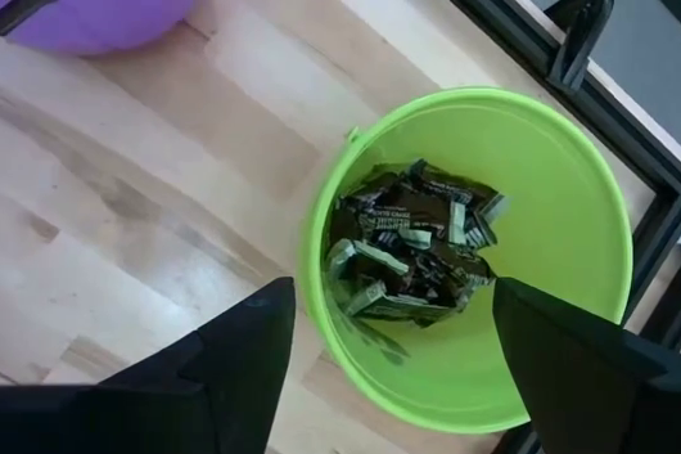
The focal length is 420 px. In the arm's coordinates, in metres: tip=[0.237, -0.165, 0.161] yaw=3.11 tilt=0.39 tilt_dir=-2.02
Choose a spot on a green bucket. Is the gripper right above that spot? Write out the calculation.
Green bucket: pixel (573, 220)
Spot straight below the gripper: (344, 260)
Gap right in the image ~ 0.110 m
Gap up in the image ~ 0.023 m
Image right, in the arm's axes = (cos(yaw), sin(yaw)) = (cos(3.11), sin(3.11)) = (-1.000, 0.032)
Image up, in the arm's axes = (-sin(yaw), cos(yaw)) = (-0.032, -1.000)
Move = gap right * image right + gap up * image up = 0.110 * (-1.000, 0.032) + 0.023 * (-0.032, -1.000) = (-0.111, -0.019) m
New position = tip + move = (0.237, -0.165) + (-0.111, -0.019) = (0.126, -0.184) m
Distance to move = sqrt((-0.111)**2 + (-0.019)**2) = 0.113 m
Lined up (within 0.02 m)? 0.113 >= 0.02, so no
